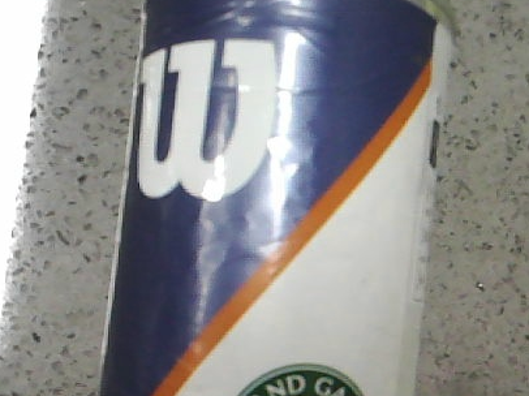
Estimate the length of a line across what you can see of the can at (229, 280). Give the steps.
True size ≈ 6.0 cm
Edge pixels: (115, 267), (419, 304)
Size in pixels = √((419 − 115)² + (304 − 267)²) = 306 px
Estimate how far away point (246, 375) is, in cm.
11.3
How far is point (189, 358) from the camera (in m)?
0.113
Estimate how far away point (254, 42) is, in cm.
11.4
